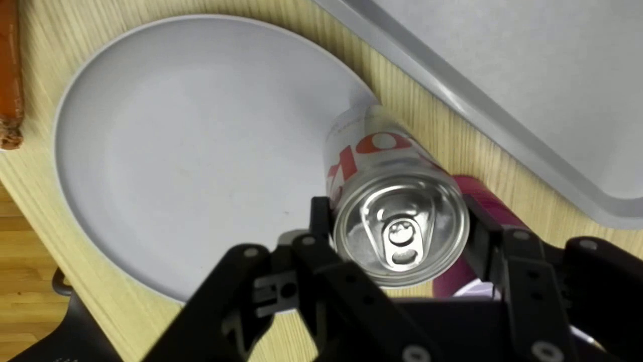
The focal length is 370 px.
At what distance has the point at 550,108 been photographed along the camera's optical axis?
259 mm

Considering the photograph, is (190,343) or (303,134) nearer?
(190,343)

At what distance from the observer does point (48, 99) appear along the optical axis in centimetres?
26.6

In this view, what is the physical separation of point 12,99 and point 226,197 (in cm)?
15.8

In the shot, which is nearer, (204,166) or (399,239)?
(399,239)

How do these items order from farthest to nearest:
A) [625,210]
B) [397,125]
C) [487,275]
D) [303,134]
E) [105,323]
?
[105,323], [625,210], [303,134], [397,125], [487,275]

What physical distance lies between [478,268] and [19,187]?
34.9 cm

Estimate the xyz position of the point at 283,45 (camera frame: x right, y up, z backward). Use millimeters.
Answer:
(-27, 88, -238)

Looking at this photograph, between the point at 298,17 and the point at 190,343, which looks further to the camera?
the point at 298,17

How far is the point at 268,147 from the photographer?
0.912 feet

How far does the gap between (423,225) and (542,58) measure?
17.2 cm

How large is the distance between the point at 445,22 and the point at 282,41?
0.340 feet

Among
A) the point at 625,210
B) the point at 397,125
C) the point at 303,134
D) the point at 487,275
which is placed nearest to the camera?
the point at 487,275

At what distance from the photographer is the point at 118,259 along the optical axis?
32.0cm

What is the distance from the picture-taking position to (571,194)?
0.924ft

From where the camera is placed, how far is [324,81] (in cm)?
24.7

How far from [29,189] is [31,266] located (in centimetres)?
142.2

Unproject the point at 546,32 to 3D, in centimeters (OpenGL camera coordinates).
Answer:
(14.1, 9.4, -23.4)

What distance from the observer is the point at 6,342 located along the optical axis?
5.346ft

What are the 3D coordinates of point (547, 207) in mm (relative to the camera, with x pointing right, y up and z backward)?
(183, -22, -302)

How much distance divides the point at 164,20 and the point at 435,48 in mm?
171

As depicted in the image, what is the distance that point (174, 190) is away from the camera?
29.8 cm

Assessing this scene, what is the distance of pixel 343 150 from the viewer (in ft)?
0.588
